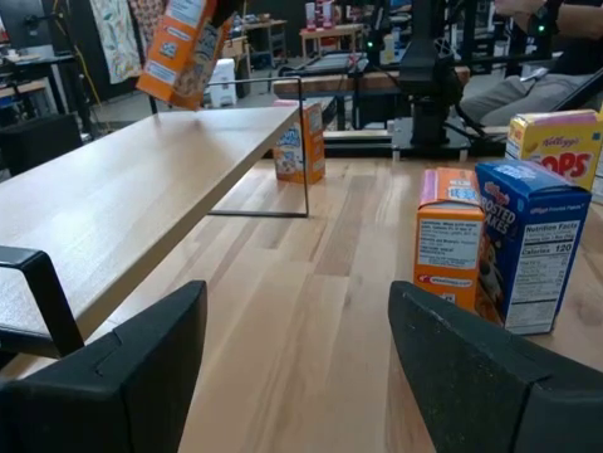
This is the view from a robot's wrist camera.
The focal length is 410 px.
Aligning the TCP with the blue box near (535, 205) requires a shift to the right.
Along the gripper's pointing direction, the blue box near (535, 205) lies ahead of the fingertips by 15.8 centimeters.
